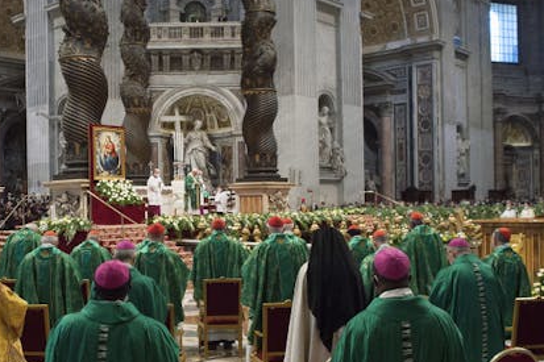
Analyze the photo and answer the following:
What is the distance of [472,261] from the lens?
19.6ft

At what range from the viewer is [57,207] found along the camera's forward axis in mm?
12591

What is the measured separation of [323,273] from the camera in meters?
5.04

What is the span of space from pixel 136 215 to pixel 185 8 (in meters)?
14.3

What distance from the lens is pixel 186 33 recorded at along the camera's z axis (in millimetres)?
23790

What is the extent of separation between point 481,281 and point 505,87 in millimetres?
35185

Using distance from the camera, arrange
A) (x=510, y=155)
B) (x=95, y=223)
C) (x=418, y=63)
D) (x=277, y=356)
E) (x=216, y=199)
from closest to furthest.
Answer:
(x=277, y=356) < (x=95, y=223) < (x=216, y=199) < (x=418, y=63) < (x=510, y=155)

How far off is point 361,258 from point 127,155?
26.1ft

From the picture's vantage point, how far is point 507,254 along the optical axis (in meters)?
7.49

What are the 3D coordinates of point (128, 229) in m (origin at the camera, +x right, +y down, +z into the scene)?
(-2.36, 0.80, 11.86)

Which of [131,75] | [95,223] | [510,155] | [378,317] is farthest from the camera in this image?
[510,155]

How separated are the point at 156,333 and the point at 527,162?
3933cm

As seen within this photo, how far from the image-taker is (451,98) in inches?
1271

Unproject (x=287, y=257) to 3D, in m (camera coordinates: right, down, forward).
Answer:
(0.15, 0.77, 7.41)

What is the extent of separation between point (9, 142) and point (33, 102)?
29.9 feet

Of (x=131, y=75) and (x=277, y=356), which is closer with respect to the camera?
(x=277, y=356)

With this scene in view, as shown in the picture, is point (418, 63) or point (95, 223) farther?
point (418, 63)

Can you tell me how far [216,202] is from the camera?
1984 cm

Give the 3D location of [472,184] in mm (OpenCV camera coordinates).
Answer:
(8849, 211, 33941)

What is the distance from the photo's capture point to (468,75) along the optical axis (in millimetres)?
34476

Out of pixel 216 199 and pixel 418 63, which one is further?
pixel 418 63

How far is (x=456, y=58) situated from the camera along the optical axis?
33.5 m

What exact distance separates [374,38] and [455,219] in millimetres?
21605
